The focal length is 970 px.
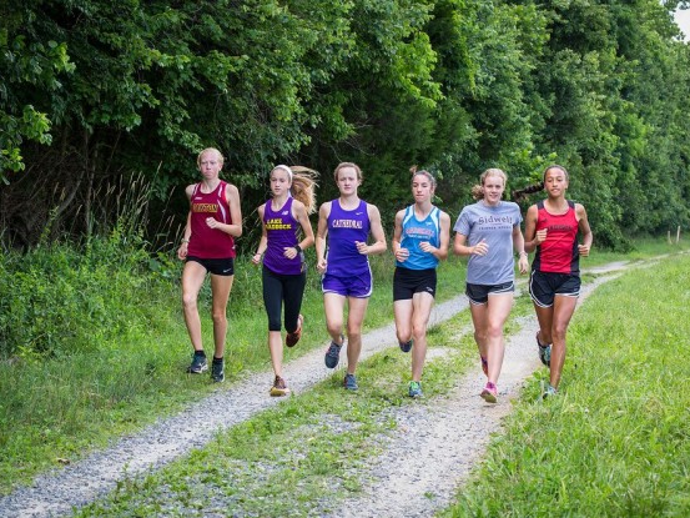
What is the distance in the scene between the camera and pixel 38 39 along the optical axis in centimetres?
1116

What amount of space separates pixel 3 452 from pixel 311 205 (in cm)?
376

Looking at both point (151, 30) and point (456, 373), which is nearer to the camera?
point (456, 373)

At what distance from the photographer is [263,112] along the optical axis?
1570 centimetres

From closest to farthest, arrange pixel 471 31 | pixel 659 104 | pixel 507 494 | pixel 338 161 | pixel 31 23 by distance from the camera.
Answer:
pixel 507 494 → pixel 31 23 → pixel 338 161 → pixel 471 31 → pixel 659 104

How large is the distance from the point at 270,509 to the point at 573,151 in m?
34.8

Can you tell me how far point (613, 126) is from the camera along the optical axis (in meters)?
47.5

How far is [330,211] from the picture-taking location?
346 inches

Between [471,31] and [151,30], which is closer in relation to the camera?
[151,30]

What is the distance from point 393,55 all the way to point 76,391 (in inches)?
481

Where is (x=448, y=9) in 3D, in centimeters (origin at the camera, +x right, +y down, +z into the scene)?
(251, -604, 2352)

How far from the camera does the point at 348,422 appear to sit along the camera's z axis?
7570 mm

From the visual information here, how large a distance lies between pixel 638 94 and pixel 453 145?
3165 centimetres

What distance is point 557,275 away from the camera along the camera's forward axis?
843 cm

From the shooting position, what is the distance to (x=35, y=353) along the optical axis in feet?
32.4

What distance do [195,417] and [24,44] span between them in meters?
4.92

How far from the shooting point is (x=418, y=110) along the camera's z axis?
69.3ft

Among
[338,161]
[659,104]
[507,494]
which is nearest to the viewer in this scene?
[507,494]

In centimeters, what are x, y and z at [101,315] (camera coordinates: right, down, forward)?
(-283, 65, 1131)

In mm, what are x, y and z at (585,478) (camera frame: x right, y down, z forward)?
(1391, 1268, 5605)

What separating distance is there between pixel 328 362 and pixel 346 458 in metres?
2.62

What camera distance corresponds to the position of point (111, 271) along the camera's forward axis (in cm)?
1259

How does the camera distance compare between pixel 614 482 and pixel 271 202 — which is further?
pixel 271 202
